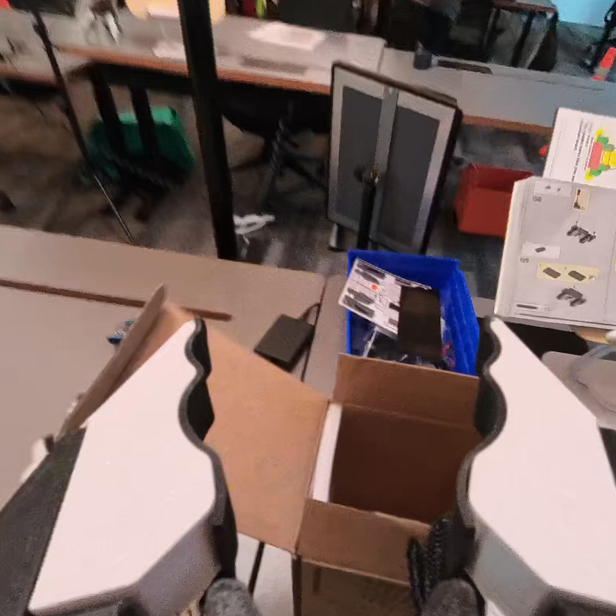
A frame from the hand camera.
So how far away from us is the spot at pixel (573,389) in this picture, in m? Around 0.699 meters
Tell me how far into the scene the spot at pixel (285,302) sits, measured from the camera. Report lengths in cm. Around 85.9 centimeters
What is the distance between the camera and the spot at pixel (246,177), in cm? Around 280.1 centimeters
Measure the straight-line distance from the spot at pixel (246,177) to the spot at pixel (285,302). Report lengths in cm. Around 211.0 centimeters
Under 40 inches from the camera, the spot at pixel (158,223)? No
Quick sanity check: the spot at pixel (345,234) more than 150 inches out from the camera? No
